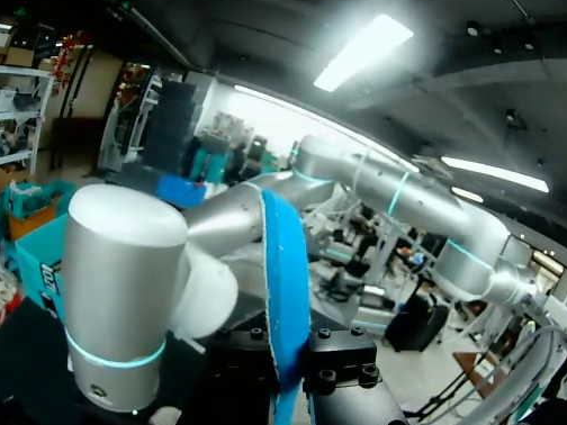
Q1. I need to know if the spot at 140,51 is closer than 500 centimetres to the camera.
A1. Yes.

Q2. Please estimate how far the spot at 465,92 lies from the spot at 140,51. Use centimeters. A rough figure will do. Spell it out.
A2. Four hundred ninety-two centimetres.

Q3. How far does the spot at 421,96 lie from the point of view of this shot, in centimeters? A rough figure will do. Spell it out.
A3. Two hundred seventy-five centimetres.

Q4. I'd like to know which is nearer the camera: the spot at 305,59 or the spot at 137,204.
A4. The spot at 137,204.

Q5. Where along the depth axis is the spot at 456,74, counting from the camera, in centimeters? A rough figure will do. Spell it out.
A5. One hundred sixty-seven centimetres.

